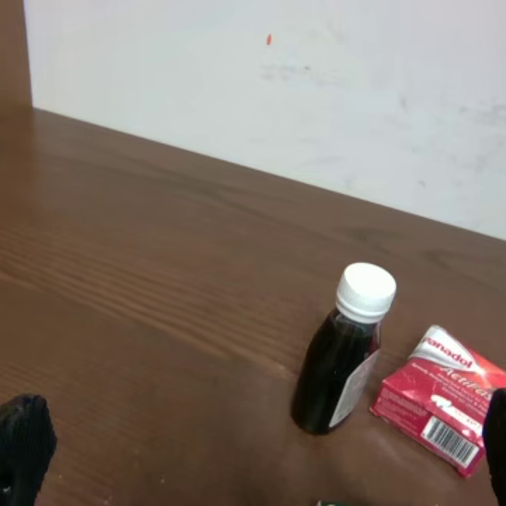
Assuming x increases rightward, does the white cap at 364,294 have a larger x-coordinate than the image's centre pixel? yes
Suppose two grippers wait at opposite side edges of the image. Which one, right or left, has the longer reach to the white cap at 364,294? left
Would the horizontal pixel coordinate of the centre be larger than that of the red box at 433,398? no
